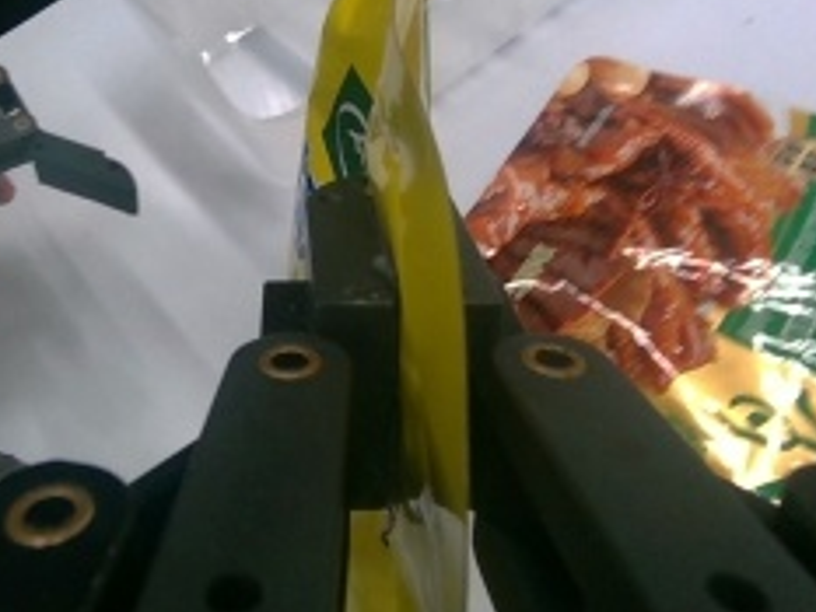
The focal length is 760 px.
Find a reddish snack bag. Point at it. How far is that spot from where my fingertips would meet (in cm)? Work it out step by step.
Where the fingertips would meet: at (366, 239), depth ≈ 11.2 cm
Reddish snack bag: at (632, 211), depth ≈ 26.8 cm
Ahead = object depth - fingertip depth = 26.8 - 11.2 = 15.6 cm
Right of the fingertips ≈ 10.6 cm
Down from the fingertips ≈ -0.1 cm
Total distance = sqrt(ahead^2 + right^2 + down^2) = sqrt(15.6^2 + 10.6^2 + (-0.1)^2) = 18.9 cm
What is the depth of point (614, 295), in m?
0.252
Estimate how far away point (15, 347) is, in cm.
33.0
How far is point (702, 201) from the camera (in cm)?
26.2
